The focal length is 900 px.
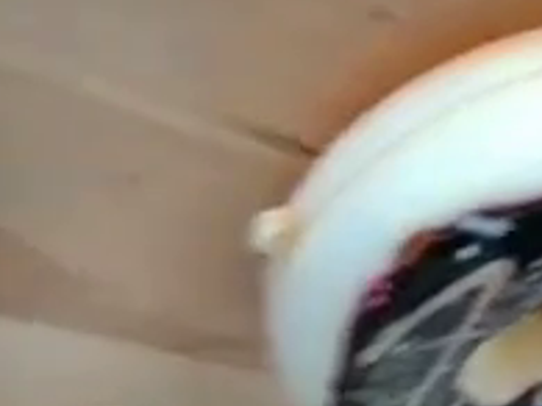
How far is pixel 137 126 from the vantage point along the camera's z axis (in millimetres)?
126

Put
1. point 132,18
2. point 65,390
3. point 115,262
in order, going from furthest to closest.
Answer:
point 65,390, point 115,262, point 132,18

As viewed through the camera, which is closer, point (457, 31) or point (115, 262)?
point (457, 31)

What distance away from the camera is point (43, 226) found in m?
0.138

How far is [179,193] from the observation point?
0.137 m

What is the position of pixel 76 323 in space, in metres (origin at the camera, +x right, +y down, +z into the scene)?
(-0.034, 0.021, 0.157)

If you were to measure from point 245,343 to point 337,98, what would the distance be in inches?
2.32

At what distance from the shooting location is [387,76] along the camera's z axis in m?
0.127

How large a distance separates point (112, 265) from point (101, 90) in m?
0.036

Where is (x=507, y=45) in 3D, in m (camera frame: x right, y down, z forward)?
(0.031, -0.020, 0.121)

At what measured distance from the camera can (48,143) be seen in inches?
4.99

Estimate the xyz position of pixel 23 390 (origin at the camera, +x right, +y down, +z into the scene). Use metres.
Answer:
(-0.046, 0.035, 0.168)

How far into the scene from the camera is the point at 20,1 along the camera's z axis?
0.364 feet

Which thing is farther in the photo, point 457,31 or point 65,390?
point 65,390

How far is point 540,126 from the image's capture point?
0.362 ft

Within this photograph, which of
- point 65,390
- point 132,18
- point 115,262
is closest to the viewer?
point 132,18

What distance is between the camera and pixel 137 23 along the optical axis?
0.376 ft

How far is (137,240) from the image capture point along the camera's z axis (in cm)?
14.3

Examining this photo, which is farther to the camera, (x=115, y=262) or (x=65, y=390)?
(x=65, y=390)

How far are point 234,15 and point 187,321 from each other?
64mm

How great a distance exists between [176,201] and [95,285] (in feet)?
0.076

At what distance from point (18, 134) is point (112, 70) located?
17 millimetres

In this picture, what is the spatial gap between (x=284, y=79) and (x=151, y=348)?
0.064 meters
